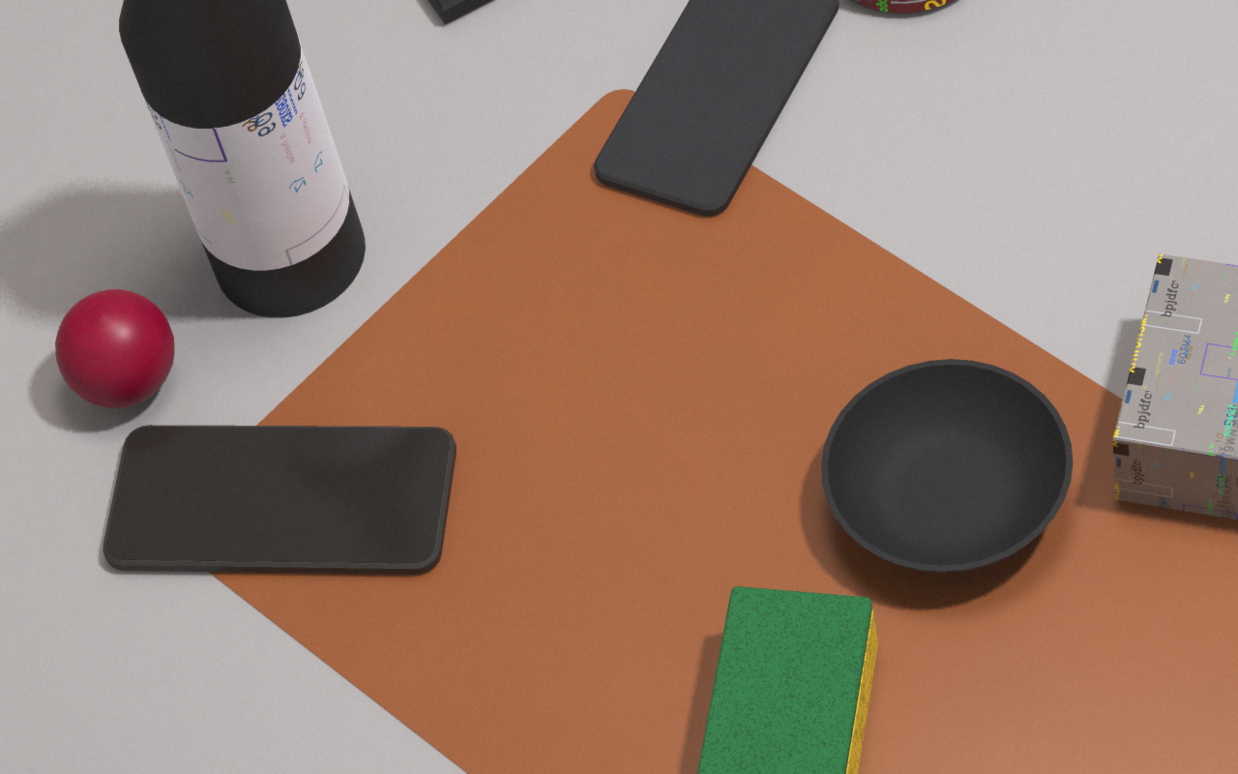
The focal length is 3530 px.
The distance from the camera to the phone at column 281, row 499 is 165 centimeters.
A straight line from the phone at column 281, row 499 to the ball at column 114, row 348 would be 11 centimeters long.
The scene depth at the bowl at column 947, row 465 is 161 centimeters.
The camera is separated from the ball at column 114, row 348 by 166 centimeters.
From the viewpoint of this photo, point column 875, row 545 is 158 centimeters away.
A string stretched from the bowl at column 947, row 465 to point column 1114, row 208 would measure 17 centimeters.
